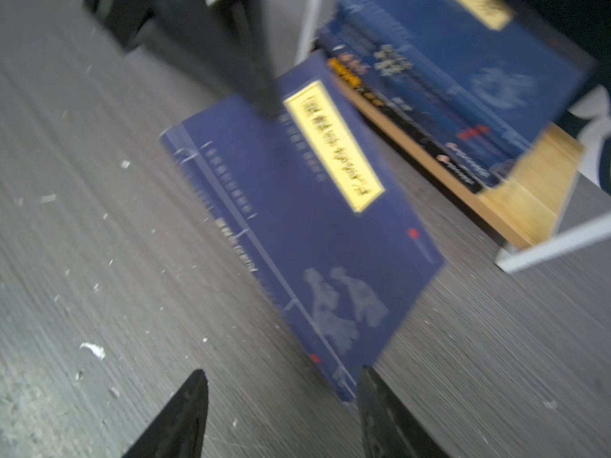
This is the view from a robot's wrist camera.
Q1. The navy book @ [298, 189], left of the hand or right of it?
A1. right

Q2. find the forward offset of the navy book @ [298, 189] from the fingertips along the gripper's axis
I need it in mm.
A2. ~100mm

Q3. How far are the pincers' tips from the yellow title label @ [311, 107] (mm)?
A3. ~161mm

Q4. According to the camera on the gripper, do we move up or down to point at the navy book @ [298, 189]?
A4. up

